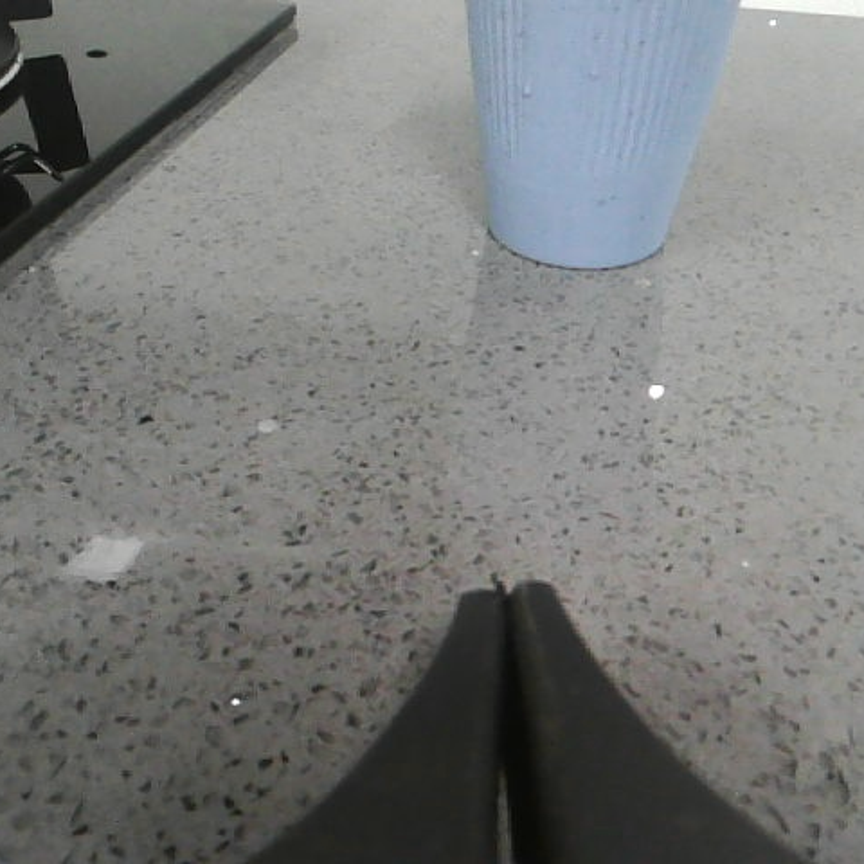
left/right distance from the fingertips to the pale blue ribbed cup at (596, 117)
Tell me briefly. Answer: It's 2.2 centimetres right.
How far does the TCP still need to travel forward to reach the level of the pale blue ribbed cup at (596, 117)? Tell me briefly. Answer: Something like 13.6 centimetres.
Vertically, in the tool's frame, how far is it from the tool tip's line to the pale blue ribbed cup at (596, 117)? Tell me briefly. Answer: Looks like 6.2 centimetres up.
